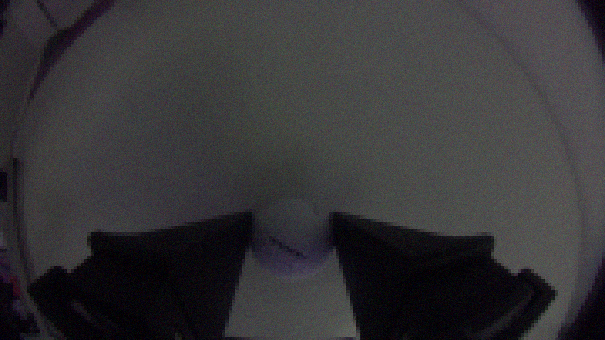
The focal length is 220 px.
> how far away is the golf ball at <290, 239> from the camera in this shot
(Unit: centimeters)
Approx. 10.9 centimeters
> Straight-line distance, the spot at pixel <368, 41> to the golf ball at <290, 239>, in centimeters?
Approx. 18.7 centimeters
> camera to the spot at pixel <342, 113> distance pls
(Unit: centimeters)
Approx. 15.3 centimeters
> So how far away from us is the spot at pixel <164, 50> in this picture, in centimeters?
Approx. 17.8 centimeters
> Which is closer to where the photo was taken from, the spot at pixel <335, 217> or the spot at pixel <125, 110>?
The spot at pixel <335, 217>
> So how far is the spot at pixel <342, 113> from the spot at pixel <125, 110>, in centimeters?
Approx. 19.7 centimeters
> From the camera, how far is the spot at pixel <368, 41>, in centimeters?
Approx. 17.9 centimeters
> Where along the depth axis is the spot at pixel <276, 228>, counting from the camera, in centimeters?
Approx. 11.2 centimeters
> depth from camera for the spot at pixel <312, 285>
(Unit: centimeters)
Approx. 11.7 centimeters
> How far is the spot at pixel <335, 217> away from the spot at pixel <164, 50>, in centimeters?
Approx. 22.7 centimeters
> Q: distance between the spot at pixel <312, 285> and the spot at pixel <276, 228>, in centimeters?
Approx. 4.6 centimeters
